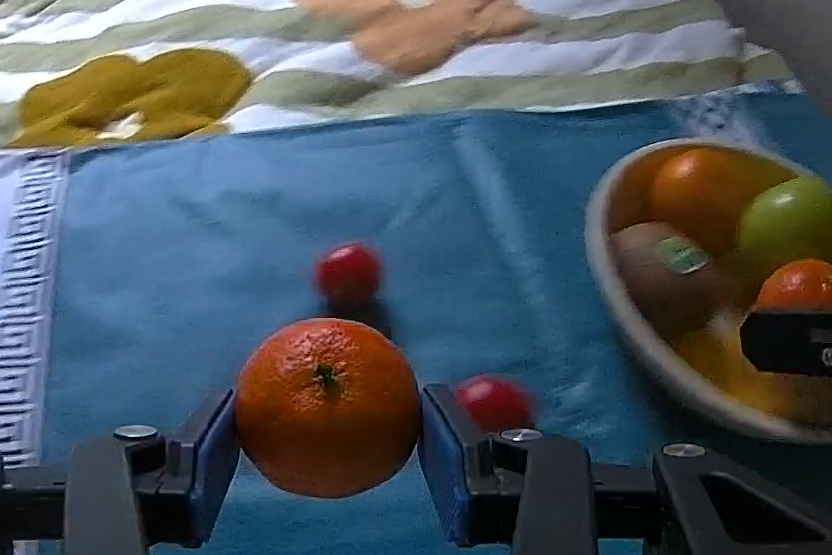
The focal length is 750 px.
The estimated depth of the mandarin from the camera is one hundred thirty-five millimetres.
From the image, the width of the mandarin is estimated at thirty-five millimetres.
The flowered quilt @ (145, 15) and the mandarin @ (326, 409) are eight hundred forty-seven millimetres apart.
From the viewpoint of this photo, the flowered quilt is eight hundred eighty-nine millimetres away.
